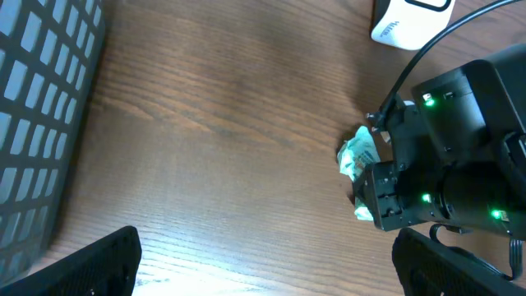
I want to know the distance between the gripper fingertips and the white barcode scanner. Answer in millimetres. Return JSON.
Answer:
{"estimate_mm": 386}
